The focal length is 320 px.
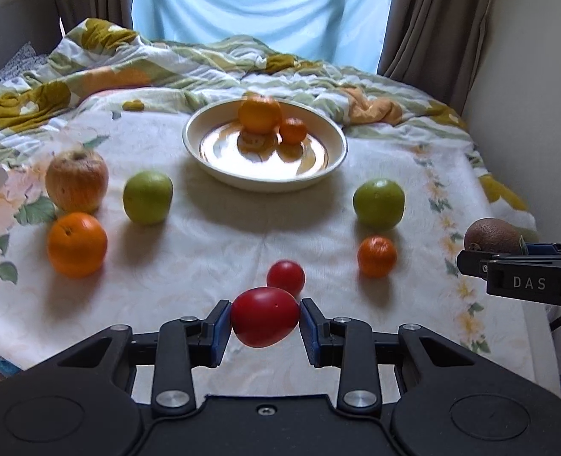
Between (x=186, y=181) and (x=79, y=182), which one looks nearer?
(x=79, y=182)

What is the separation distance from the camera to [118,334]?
86 millimetres

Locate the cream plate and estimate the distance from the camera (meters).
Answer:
[267, 181], 0.300 meters

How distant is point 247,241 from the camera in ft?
0.95

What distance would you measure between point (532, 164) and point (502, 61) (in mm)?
463

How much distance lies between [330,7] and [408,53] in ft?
1.41

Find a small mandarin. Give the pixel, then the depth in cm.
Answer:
(292, 130), 38.4 cm

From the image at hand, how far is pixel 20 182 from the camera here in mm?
303

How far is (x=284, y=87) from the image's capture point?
0.98 m

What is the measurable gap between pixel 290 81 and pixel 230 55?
28.5cm

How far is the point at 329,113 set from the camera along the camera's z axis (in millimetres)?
789

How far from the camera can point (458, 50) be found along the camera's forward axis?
3.647ft

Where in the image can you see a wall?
(543, 87)

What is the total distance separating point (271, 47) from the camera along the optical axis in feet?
4.62

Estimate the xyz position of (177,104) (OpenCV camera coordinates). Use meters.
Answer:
(-0.272, -0.334, 0.773)

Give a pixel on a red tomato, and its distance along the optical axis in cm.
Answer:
(265, 316), 12.9 cm

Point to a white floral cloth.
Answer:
(216, 253)

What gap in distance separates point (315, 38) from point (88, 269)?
60.16 inches

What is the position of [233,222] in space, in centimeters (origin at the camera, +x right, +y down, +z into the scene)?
(-4.6, -0.5, 30.4)

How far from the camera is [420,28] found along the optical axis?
3.570 ft

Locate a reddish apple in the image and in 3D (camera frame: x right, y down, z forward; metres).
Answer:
[76,181], at (-0.189, -0.045, 0.249)

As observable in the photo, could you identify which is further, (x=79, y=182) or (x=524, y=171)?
(x=524, y=171)

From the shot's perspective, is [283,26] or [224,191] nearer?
[224,191]
